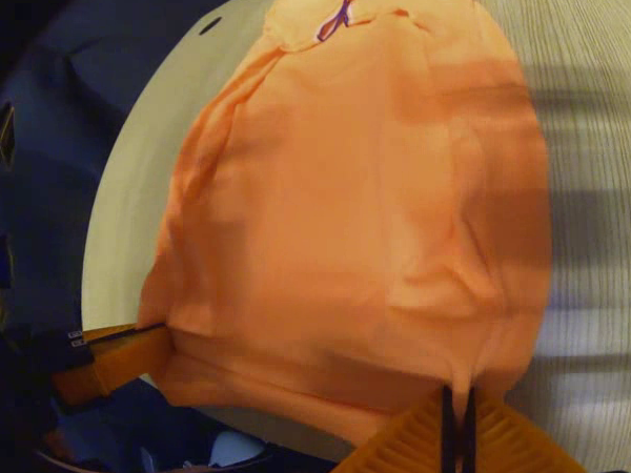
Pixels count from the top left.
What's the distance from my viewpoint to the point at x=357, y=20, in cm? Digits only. 22.7
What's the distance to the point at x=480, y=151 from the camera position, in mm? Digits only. 142
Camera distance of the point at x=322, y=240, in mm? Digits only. 184
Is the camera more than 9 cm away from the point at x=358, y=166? yes
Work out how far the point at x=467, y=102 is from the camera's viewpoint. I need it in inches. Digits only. 6.1
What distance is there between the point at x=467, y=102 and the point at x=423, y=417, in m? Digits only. 0.173
